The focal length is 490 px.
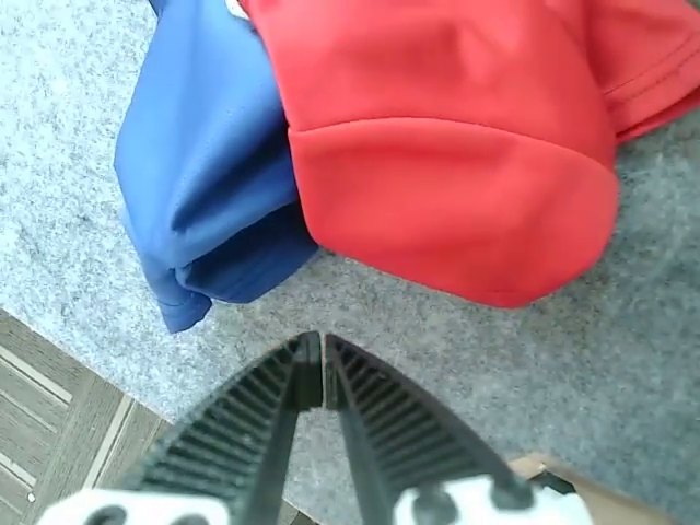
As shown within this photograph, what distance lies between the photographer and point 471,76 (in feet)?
0.49

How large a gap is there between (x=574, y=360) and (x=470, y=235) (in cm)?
10.1

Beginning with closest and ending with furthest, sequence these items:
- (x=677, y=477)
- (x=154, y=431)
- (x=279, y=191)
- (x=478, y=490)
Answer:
1. (x=478, y=490)
2. (x=279, y=191)
3. (x=677, y=477)
4. (x=154, y=431)

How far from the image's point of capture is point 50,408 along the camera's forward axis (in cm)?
120.9

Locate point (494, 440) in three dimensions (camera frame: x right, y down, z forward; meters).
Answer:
(0.068, 0.081, 0.228)

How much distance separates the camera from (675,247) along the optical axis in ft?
0.69

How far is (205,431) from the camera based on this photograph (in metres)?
0.09

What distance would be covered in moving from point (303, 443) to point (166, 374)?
8.6cm

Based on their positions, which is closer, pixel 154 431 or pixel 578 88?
pixel 578 88

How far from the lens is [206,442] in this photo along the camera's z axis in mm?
91

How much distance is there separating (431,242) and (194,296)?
8.6cm

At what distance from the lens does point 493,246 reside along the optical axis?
0.534 feet

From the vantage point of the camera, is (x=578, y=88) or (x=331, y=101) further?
(x=578, y=88)

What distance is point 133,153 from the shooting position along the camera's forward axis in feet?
0.56

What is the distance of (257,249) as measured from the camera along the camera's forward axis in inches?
6.95

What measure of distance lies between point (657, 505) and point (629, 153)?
0.15 m

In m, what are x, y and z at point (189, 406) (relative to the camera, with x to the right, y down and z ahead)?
(-0.087, 0.078, 0.272)

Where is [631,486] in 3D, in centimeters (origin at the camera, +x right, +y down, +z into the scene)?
(12.4, 9.7, 21.5)

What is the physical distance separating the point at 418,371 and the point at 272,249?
10.2cm

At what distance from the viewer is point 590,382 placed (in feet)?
0.72

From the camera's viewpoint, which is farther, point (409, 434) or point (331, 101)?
point (331, 101)

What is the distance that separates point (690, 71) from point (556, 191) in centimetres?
7.8

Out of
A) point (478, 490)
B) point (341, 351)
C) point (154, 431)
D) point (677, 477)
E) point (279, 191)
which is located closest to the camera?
point (478, 490)
